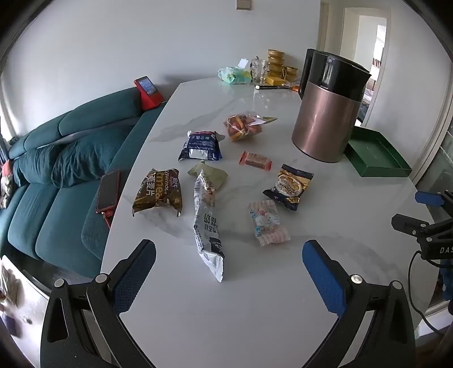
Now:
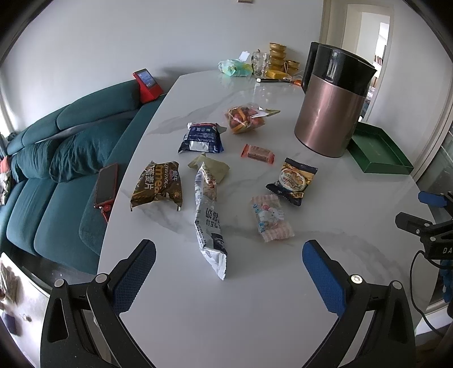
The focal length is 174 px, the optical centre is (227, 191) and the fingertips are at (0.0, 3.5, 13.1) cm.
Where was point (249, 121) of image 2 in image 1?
[247, 129]
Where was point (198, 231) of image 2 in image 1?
[196, 235]
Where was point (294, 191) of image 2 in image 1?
[291, 196]
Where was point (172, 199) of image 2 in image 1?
[173, 205]
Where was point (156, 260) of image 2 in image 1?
[156, 260]
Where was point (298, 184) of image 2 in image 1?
[294, 190]
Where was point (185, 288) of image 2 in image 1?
[184, 289]
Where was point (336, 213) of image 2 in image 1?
[333, 217]
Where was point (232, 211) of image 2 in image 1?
[230, 217]
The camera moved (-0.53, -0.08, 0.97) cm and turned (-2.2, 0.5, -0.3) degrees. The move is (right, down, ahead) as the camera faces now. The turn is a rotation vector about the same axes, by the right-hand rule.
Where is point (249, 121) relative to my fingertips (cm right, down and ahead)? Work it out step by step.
Match in image 1: (247, 129)
Lens distortion: small
With the camera's turn undone = (247, 129) rotated by (2.2, -0.5, 0.3) degrees = (246, 122)
Shift in x = 246 − 249 = -3 px, too small to triangulate
Depth by eye ≈ 33.1 cm
Right of the camera ≈ 4.4 cm
Down from the camera ≈ -14.0 cm
From the fingertips = (right, down, depth) − fingertips = (4.4, -14.0, 33.1) − (0.0, 3.5, 13.1) = (4.4, -17.5, 20.0) cm
Between the fingers? no
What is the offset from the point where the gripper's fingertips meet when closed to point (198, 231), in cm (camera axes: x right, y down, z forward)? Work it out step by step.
Match in image 1: (196, 235)
Lens distortion: small
With the camera's turn undone = (196, 235) rotated by (2.2, -0.5, 0.3) degrees = (195, 228)
Shift in x = 195 − 198 = -3 px, too small to triangulate
Depth by eye ≈ 18.6 cm
Right of the camera ≈ -3.2 cm
Down from the camera ≈ 4.5 cm
From the fingertips = (right, down, depth) − fingertips = (-3.2, 4.5, 18.6) − (0.0, 3.5, 13.1) = (-3.2, 1.0, 5.5) cm
Between the fingers? no
